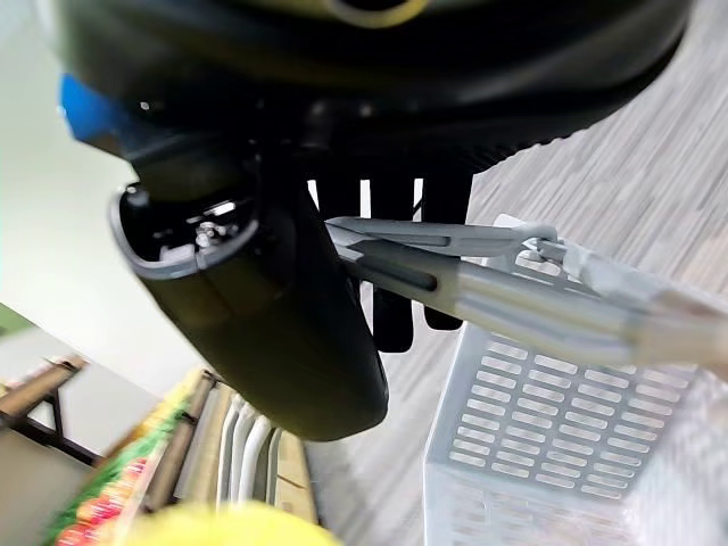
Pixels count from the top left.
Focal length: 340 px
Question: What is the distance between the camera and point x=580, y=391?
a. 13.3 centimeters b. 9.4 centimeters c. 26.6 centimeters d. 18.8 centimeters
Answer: c.

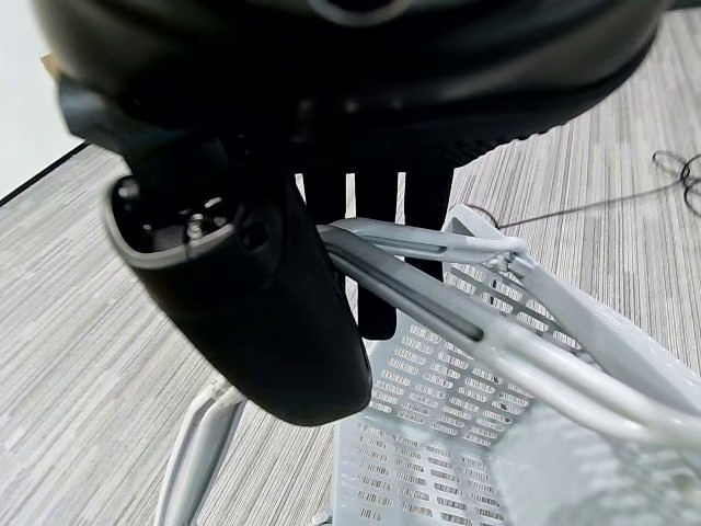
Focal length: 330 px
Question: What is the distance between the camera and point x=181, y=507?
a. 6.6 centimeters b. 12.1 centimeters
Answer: b.

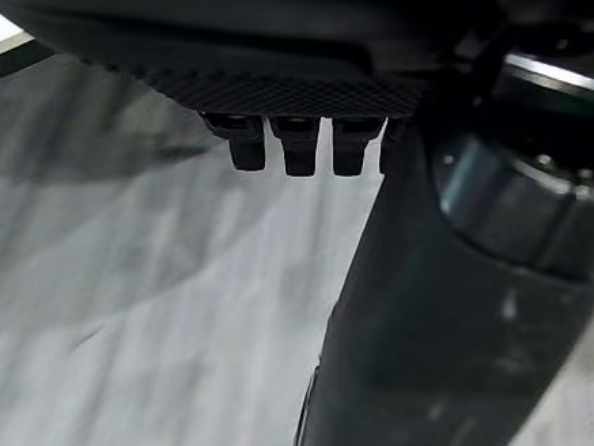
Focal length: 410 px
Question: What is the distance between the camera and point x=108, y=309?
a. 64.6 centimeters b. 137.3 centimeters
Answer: a.

